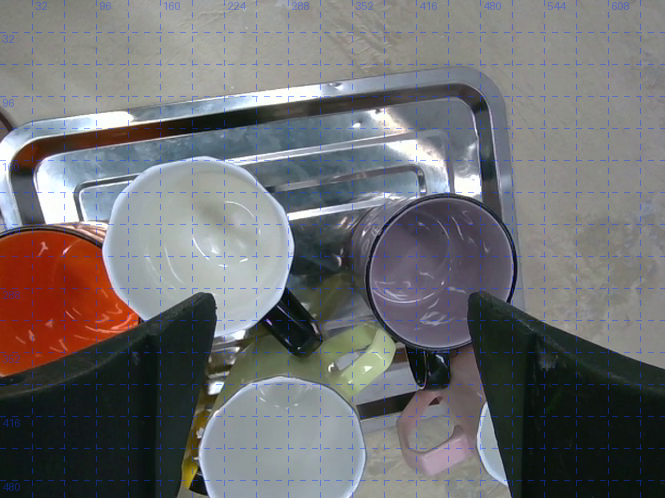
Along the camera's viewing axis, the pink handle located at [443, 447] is 24 centimetres out.
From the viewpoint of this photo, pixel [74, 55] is 28 centimetres away.
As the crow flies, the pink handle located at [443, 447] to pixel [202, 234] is 20 centimetres.
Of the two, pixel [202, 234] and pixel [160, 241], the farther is pixel [202, 234].
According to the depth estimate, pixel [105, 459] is 8 centimetres from the camera.
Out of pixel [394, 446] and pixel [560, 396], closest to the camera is pixel [560, 396].
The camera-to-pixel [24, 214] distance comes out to 28 centimetres.
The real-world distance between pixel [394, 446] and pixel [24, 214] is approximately 32 centimetres.
